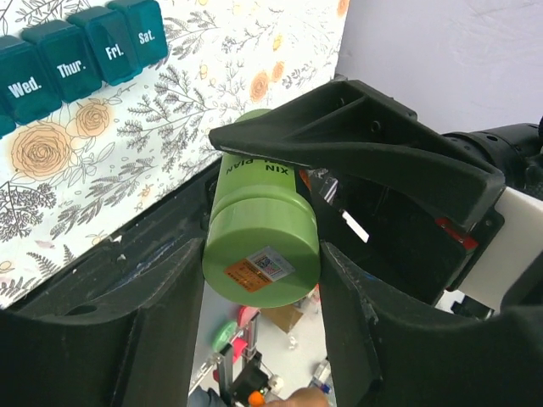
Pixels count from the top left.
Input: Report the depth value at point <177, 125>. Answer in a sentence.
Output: It's roughly 32.3 centimeters from the lens.
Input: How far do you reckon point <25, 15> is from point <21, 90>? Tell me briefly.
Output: Approximately 4.4 centimeters.
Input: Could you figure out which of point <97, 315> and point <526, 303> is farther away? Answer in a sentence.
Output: Point <526, 303> sits farther back.
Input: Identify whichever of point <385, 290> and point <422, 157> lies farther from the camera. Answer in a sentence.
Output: Point <422, 157>, it's more distant.
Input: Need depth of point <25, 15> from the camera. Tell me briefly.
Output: About 18.4 centimeters from the camera.
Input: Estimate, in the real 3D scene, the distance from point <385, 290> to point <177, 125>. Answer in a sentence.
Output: It's about 28.2 centimeters.
